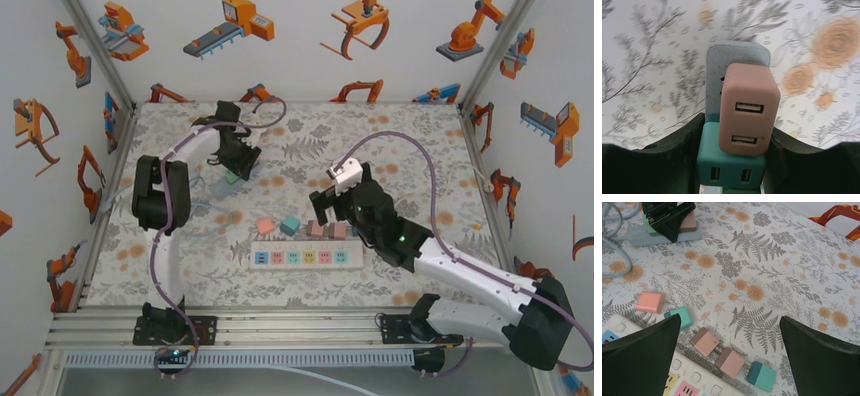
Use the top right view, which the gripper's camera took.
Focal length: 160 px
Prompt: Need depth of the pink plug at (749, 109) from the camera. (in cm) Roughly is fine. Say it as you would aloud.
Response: eight centimetres

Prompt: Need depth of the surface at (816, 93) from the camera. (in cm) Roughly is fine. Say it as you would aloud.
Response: sixteen centimetres

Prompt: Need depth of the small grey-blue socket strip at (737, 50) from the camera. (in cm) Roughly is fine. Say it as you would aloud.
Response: ten centimetres

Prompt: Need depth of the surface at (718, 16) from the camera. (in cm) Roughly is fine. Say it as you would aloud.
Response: twelve centimetres

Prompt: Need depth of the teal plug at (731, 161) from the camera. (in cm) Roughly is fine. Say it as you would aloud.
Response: nine centimetres

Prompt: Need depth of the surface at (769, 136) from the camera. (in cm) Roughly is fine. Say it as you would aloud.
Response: eight centimetres

